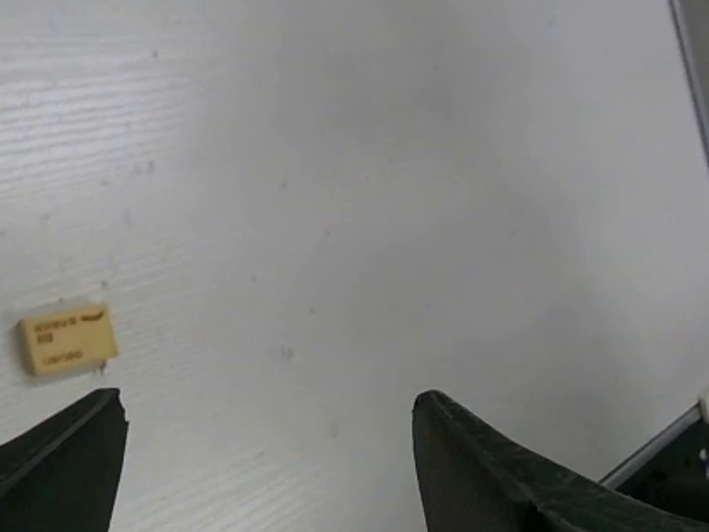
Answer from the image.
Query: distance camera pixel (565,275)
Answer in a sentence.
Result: The z-distance from the camera to pixel (565,275) is 0.466 m.
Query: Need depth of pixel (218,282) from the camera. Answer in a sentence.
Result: From the viewpoint of this photo, pixel (218,282) is 0.301 m away.
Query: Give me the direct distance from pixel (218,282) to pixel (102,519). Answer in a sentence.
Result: Pixel (218,282) and pixel (102,519) are 0.183 m apart.
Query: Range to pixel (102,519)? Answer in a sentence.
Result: The picture puts pixel (102,519) at a depth of 0.124 m.
